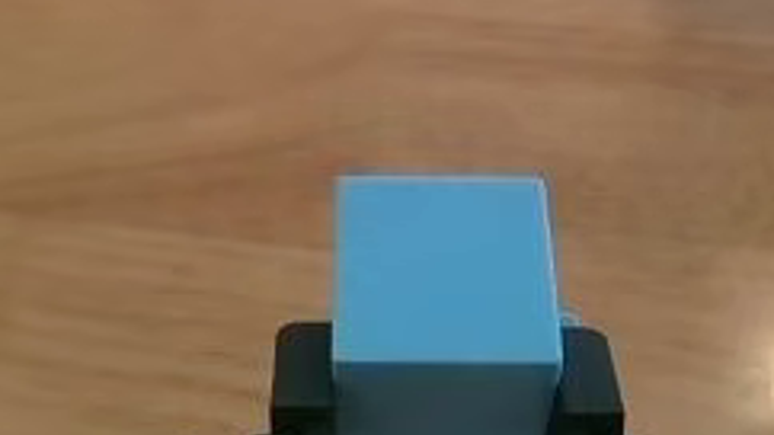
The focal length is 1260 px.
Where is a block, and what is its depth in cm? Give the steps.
Pixel: (446, 260)
Edges: (334, 321), (558, 321)
Apparent span = 558 - 334 = 224 px
Actual span ≈ 2.9 cm
Distance = focal length * actual span / apparent span = 1260 * 2.9 / 224 = 16.3 cm
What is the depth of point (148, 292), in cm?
26.9
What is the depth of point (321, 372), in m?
0.165
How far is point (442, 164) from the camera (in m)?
0.292
